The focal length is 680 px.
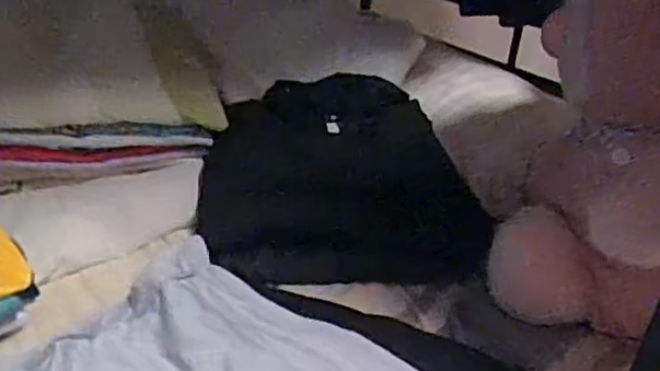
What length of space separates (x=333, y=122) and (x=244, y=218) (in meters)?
0.195

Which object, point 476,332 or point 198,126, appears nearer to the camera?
point 476,332

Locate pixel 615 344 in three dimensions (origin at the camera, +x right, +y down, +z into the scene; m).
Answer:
(0.257, 0.143, 0.608)

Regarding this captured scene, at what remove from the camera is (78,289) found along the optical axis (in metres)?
0.668

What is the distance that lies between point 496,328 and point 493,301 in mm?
30

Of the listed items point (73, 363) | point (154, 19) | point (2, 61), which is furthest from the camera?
point (154, 19)

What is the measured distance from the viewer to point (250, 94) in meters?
0.918

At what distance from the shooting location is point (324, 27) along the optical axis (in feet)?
3.329

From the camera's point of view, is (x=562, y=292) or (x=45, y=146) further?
(x=45, y=146)

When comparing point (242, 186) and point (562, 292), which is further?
point (242, 186)

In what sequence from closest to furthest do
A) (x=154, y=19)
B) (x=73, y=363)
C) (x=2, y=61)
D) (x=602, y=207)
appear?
(x=73, y=363) → (x=602, y=207) → (x=2, y=61) → (x=154, y=19)

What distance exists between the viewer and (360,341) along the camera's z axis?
0.607m

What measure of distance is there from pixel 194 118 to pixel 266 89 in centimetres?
16.1

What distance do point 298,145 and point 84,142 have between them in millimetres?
252

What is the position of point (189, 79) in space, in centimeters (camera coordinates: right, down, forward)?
(-17.3, -13.1, 84.1)

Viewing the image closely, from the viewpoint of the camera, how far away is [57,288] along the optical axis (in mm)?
667

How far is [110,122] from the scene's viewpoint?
77.3 centimetres

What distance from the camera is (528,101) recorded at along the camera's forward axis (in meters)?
0.939

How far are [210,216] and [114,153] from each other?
13.2 centimetres

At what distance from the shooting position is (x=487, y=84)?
99.0cm

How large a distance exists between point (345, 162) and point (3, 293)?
41.4 cm

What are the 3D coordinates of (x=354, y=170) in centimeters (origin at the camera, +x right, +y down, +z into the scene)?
(2.9, -1.9, 82.7)

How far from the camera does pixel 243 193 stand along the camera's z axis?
798mm
